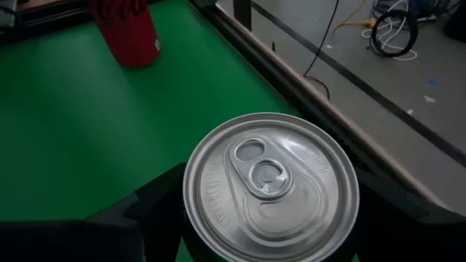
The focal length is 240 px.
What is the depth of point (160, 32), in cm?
37.6
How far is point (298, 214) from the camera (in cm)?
6.2
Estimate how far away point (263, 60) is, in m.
0.293
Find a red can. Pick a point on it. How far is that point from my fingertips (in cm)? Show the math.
Where the fingertips would meet: at (258, 173), depth ≈ 10.9 cm
Red can: at (121, 15), depth ≈ 26.0 cm
Ahead = object depth − fingertip depth = 26.0 − 10.9 = 15.1 cm
Right of the fingertips ≈ -13.6 cm
Down from the fingertips ≈ -14.8 cm
Straight-line distance = √(ahead² + right² + down²) = √(15.1² + (-13.6)² + (-14.8)²) = 25.1 cm
